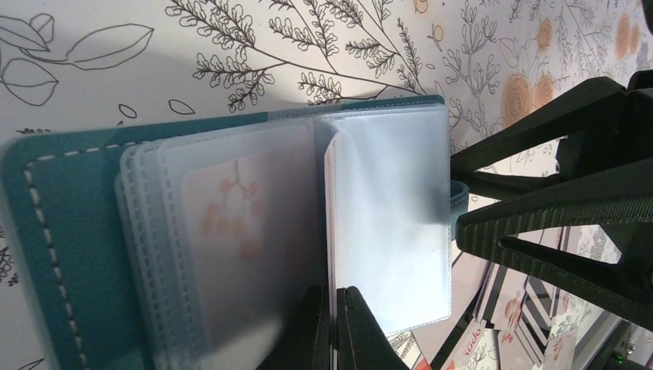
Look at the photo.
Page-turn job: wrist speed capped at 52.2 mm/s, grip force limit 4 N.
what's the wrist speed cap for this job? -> The wrist speed is capped at 52.2 mm/s.
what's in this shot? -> Black gripper fingers are at an open teal stitched holder with translucent plastic sleeves, lying on a surface printed with plants.
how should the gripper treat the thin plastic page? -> Pinch lightly, turn slowly, don't crease it.
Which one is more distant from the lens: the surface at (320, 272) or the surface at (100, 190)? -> surface at (320, 272)
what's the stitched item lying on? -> It's lying on a white surface with a leaf and branch print.
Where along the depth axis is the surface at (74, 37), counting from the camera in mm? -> 76
